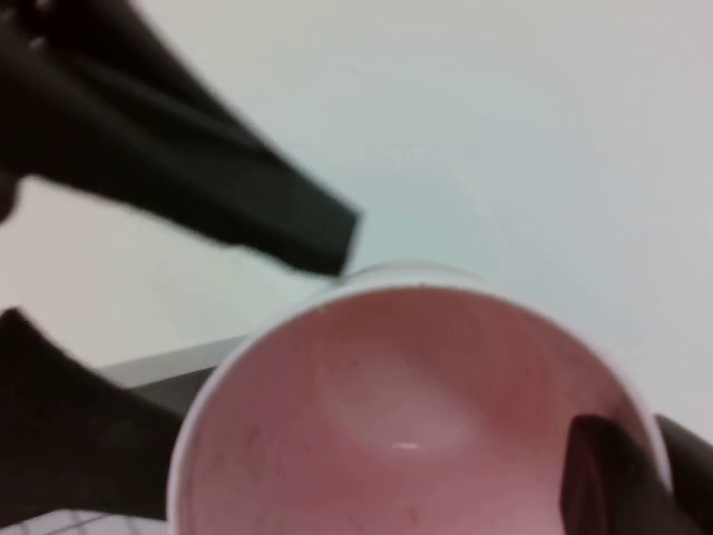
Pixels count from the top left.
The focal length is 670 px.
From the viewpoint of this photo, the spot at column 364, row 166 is 12.6 inches away.
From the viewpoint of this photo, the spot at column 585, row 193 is 12.2 inches away.
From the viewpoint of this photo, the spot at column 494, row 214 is 12.3 inches away.
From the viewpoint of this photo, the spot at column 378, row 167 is 12.6 inches away.
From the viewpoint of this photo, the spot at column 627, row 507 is 3.3 inches away.
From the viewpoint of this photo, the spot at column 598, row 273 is 12.1 inches away.
